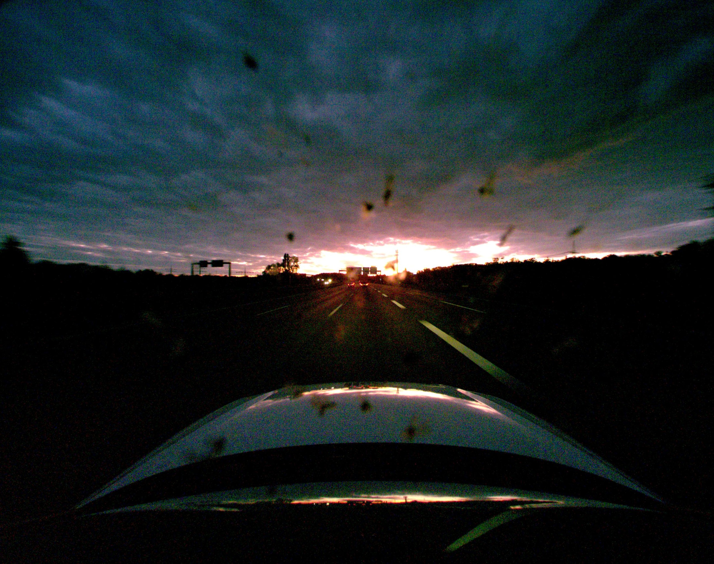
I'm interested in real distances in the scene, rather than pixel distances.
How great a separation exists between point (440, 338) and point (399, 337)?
107 cm

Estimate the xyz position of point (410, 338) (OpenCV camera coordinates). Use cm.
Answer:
(127, 150, 704)

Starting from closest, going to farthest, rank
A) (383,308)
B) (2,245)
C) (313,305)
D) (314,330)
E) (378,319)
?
(314,330)
(378,319)
(383,308)
(313,305)
(2,245)

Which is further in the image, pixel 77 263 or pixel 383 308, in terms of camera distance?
pixel 77 263

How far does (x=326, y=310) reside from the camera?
1427cm

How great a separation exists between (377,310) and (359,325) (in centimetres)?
466

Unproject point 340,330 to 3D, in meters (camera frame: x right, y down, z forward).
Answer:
(-0.67, 1.54, 8.32)

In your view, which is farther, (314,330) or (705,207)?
(705,207)

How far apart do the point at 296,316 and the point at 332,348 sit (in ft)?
21.4

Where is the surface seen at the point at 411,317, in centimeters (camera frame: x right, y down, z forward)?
(203, 149, 1096)

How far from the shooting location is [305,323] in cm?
1005

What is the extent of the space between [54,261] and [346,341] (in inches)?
2680

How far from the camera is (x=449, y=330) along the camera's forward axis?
8038mm

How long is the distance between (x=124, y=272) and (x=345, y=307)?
67.9 m

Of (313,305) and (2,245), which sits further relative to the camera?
(2,245)

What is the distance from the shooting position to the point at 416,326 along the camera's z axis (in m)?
8.74

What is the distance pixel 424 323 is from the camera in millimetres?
9213

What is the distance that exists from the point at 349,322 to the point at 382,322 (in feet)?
4.16

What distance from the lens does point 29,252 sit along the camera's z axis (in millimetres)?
44185

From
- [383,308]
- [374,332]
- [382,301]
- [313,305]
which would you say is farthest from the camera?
[382,301]

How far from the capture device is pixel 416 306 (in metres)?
15.2

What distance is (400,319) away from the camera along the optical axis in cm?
1044

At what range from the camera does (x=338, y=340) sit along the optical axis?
690 cm
